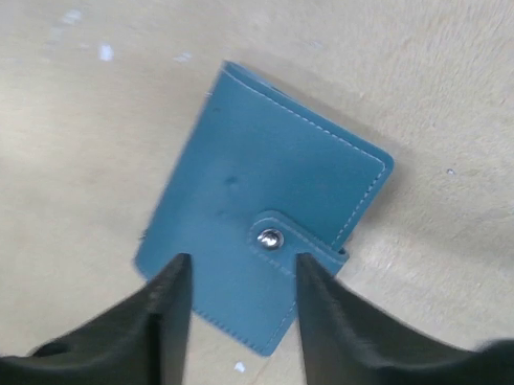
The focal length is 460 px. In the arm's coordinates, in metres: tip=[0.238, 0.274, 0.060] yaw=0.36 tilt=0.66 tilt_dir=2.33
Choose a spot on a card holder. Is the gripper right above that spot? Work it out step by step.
Card holder: at (277, 179)
Going straight down, the gripper lands at: (270, 229)
Gap right in the image: about 0.002 m
Gap up in the image: about 0.020 m
Image right, in the arm's axes = (cos(yaw), sin(yaw)) = (cos(0.36), sin(0.36)) = (0.936, 0.352)
Image up, in the arm's axes = (-sin(yaw), cos(yaw)) = (-0.352, 0.936)
Move = gap right * image right + gap up * image up = 0.002 * (0.936, 0.352) + 0.020 * (-0.352, 0.936) = (-0.005, 0.019) m
New position = tip + move = (0.238, 0.274) + (-0.005, 0.019) = (0.233, 0.293) m
Distance to move = sqrt((-0.005)^2 + 0.019^2) = 0.01965 m
Lined up (within 0.02 m)? 0.01965 < 0.02, so yes
